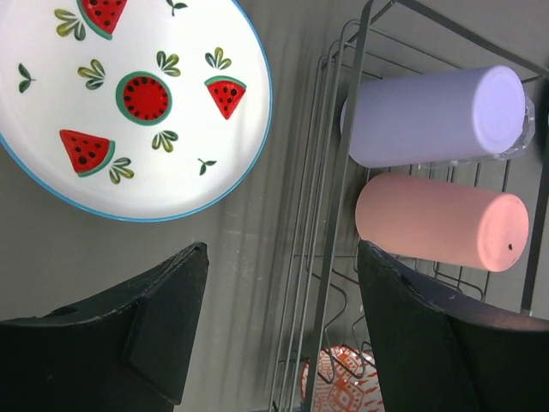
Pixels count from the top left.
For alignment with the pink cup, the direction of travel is right.
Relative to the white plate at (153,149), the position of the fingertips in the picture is lower.
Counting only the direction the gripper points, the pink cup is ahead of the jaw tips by 0.096 m.
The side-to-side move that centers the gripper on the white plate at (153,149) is 0.105 m to the left.
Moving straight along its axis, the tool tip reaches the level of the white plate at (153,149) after 0.128 m.
